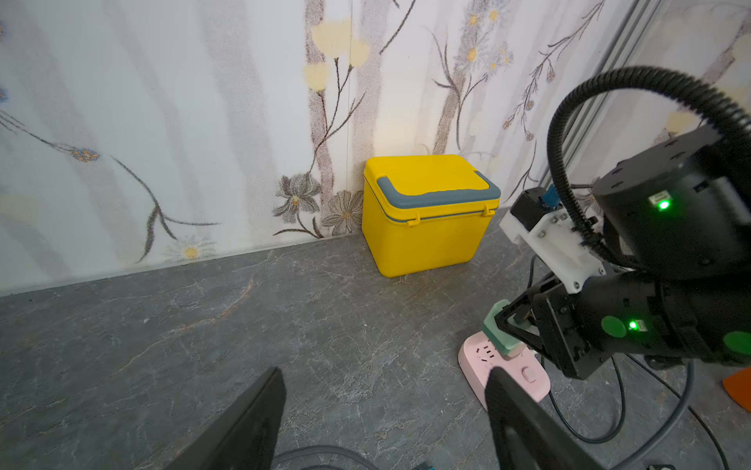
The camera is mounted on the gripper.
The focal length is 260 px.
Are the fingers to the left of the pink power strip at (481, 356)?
Yes
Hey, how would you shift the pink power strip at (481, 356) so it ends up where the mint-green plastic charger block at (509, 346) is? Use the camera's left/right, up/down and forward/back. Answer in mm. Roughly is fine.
18 millimeters right; 30 millimeters up; 42 millimeters back
